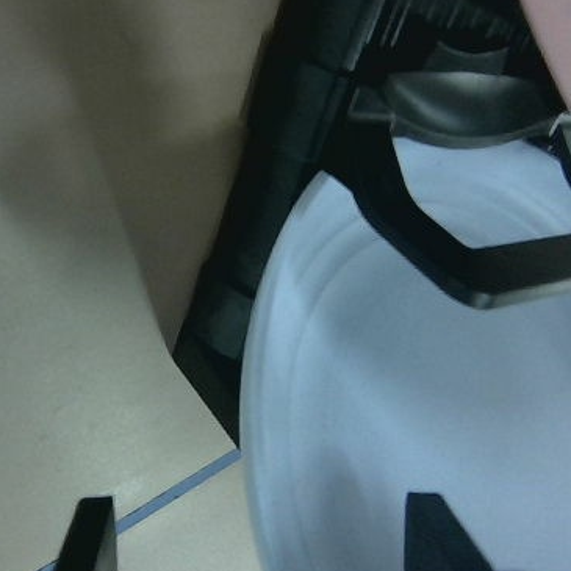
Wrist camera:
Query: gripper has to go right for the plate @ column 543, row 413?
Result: Yes
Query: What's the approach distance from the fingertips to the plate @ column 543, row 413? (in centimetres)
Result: Approx. 6.8 cm
